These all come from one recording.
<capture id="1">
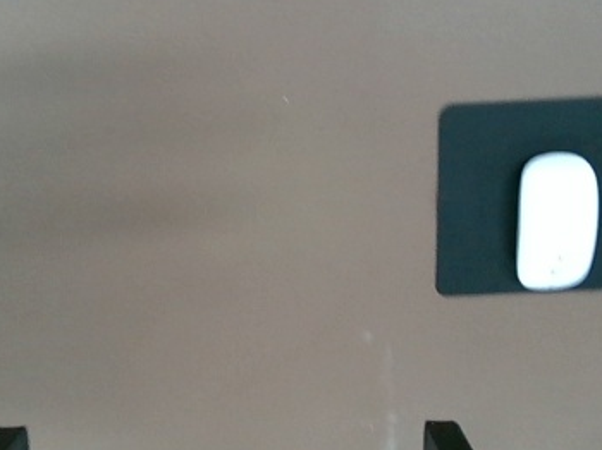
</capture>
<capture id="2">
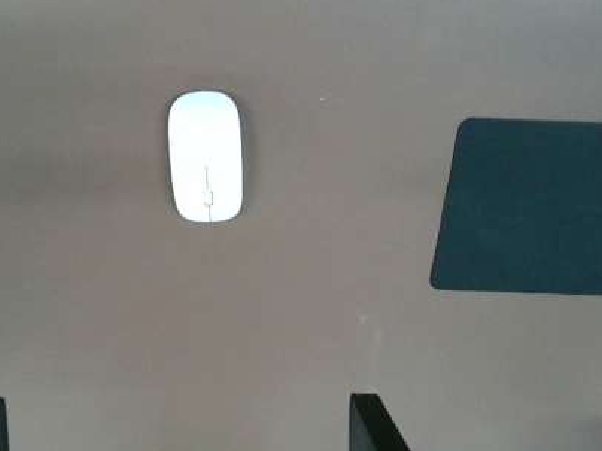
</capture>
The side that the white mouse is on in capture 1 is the right.
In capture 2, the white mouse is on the left.
